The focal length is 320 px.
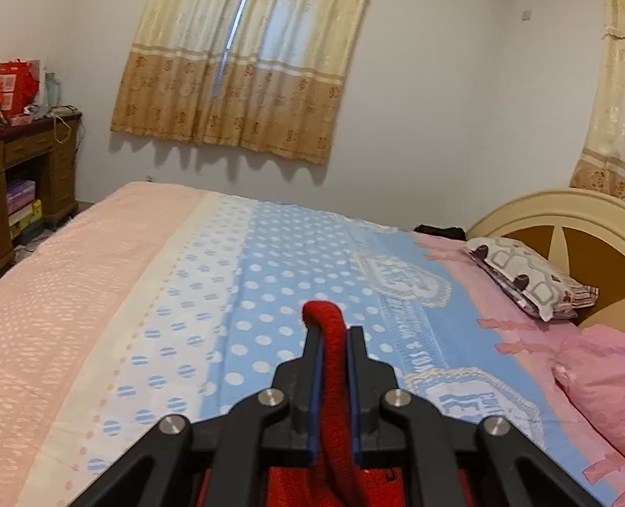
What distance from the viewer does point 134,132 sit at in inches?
71.44

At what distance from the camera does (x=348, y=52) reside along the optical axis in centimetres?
177.0

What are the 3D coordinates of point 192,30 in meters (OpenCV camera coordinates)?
(-0.800, -1.425, 1.587)

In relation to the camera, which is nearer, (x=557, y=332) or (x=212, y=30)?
(x=557, y=332)

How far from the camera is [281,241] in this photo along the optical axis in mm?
1054

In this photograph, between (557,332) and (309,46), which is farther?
(309,46)

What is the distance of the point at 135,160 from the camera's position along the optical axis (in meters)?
1.952

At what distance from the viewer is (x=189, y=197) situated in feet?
4.008

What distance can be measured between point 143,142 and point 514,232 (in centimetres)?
240.6

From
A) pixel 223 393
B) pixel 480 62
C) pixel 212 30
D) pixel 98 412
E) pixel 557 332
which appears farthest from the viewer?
pixel 480 62

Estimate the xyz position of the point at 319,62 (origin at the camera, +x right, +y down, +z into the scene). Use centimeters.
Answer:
(2.4, -122.4, 179.0)

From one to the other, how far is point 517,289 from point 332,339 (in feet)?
4.038

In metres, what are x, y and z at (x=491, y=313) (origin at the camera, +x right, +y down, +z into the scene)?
(0.582, 0.198, 0.923)

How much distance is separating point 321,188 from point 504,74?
1.582 metres

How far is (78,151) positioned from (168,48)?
998 mm

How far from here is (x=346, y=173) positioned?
2175mm

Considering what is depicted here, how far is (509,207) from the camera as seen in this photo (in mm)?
1569

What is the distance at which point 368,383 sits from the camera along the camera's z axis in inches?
3.26

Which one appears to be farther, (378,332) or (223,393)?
(378,332)

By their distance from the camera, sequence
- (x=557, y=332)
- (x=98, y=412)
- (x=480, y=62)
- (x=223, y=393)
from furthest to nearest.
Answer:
(x=480, y=62) > (x=557, y=332) > (x=223, y=393) > (x=98, y=412)

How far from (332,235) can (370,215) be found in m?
1.179

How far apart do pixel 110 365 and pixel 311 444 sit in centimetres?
52.6

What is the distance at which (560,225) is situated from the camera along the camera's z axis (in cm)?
118.6
